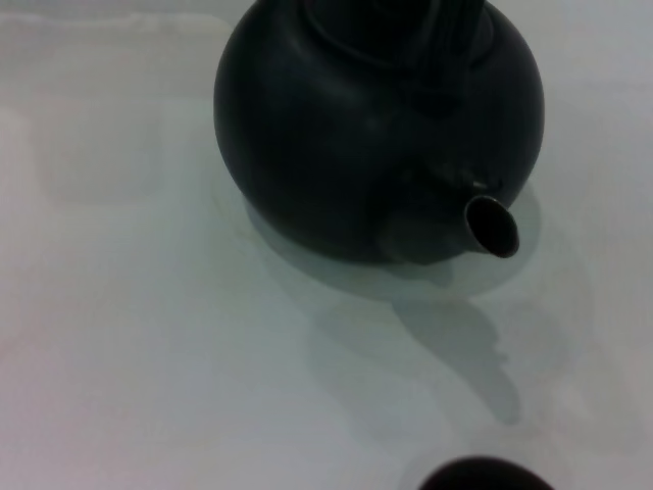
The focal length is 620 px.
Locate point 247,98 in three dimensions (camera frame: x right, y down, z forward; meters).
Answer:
(-0.030, -0.051, 0.215)

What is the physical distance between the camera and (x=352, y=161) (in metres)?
0.20

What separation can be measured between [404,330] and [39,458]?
132 millimetres

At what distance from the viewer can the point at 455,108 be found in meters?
0.20

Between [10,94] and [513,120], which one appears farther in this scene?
[10,94]

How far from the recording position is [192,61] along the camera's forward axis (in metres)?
0.33

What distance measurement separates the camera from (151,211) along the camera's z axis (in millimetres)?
262

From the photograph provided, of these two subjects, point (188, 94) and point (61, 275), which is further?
point (188, 94)

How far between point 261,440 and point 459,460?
67mm

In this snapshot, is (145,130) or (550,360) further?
(145,130)

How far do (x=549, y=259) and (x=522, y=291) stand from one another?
24 millimetres

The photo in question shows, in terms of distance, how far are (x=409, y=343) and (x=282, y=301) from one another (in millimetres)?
52

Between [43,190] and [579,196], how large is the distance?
0.805 feet

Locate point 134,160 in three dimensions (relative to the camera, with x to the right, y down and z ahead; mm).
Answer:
(-90, -39, 280)

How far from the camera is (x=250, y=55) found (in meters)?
0.22

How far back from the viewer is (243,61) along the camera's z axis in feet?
0.71

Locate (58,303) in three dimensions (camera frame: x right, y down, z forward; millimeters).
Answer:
(-100, 21, 228)

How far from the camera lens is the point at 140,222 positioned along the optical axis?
0.26 metres

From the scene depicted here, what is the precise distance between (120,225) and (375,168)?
0.12 metres

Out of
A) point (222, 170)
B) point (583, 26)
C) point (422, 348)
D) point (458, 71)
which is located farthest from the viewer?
point (583, 26)

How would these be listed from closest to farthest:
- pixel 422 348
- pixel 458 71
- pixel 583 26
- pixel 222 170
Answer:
pixel 458 71
pixel 422 348
pixel 222 170
pixel 583 26

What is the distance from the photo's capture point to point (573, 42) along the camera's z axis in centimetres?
39.9

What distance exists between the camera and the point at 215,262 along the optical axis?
0.25 meters
